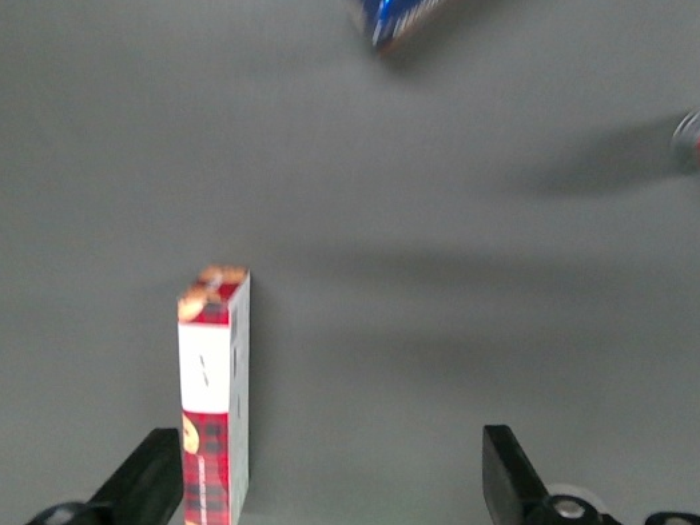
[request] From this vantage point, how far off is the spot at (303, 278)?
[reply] About 48.4 cm.
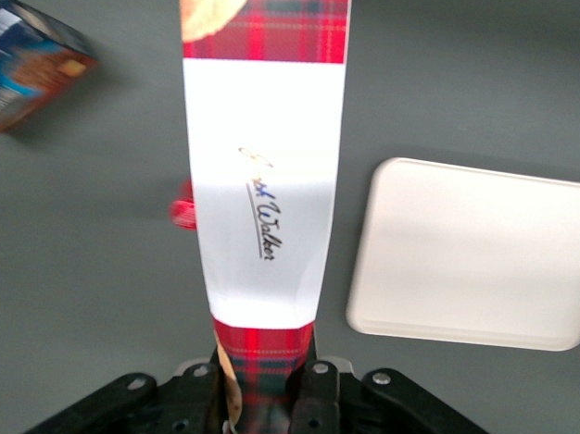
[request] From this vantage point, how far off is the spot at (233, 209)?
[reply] About 9.7 cm.
